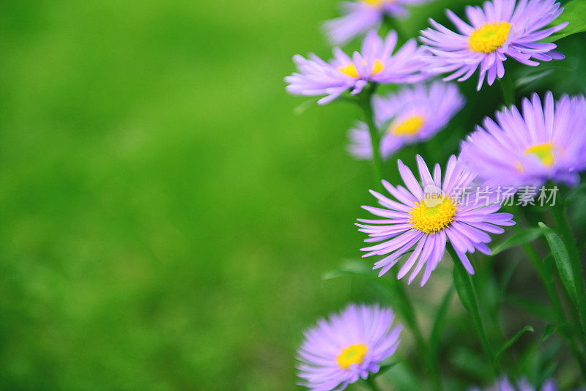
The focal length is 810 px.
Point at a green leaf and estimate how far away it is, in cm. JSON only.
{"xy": [561, 261], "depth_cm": 21.8}
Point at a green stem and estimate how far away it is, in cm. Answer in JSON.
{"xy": [474, 309], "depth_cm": 22.8}
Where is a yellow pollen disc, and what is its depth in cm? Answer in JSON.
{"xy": [432, 214], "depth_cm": 22.0}
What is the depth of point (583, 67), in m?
0.27
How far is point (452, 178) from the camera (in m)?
0.23
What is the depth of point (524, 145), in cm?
20.8
